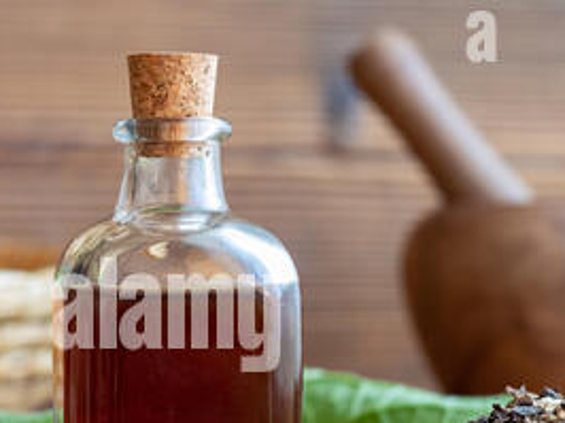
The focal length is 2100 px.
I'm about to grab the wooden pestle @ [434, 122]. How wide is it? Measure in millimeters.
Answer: It measures about 25 millimeters.
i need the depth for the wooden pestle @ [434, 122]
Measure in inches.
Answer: Roughly 33.0 inches from the viewpoint.
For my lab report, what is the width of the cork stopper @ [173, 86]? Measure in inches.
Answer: Close to 0.8 inches.
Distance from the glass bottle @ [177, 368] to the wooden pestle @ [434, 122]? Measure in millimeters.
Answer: Roughly 382 millimeters in a straight line.
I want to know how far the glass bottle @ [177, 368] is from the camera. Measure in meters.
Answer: It's 0.482 meters away.
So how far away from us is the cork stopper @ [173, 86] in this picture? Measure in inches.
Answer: I'd estimate 19.6 inches.
